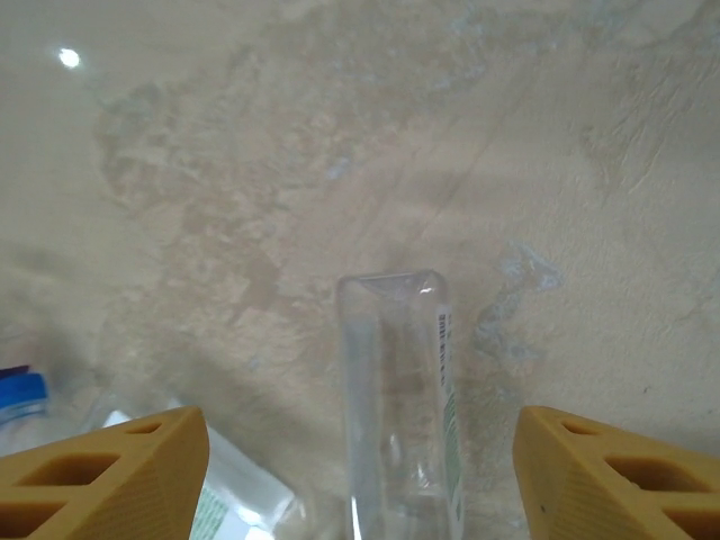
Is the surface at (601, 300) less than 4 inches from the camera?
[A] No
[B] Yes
A
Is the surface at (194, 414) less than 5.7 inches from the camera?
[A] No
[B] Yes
B
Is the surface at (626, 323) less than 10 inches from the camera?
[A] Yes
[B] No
A
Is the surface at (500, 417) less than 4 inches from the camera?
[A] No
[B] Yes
A
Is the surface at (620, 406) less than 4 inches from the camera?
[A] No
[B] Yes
A
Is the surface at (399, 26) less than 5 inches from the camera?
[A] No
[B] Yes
A
